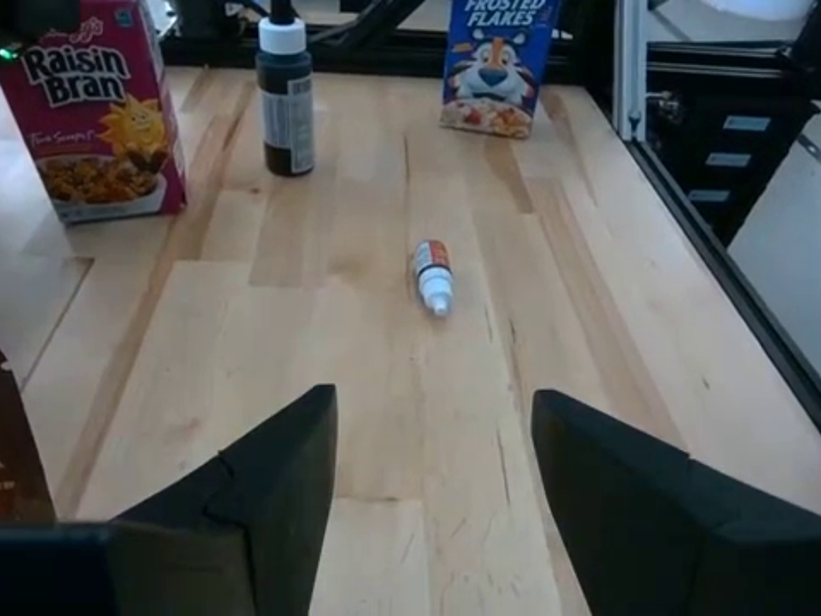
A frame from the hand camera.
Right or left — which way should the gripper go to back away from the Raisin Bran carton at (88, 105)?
Right.
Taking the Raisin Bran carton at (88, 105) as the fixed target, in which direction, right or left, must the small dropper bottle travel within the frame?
Left.
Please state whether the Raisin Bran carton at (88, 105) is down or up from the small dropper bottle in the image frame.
Up.
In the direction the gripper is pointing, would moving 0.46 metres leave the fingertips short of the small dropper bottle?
Nope.
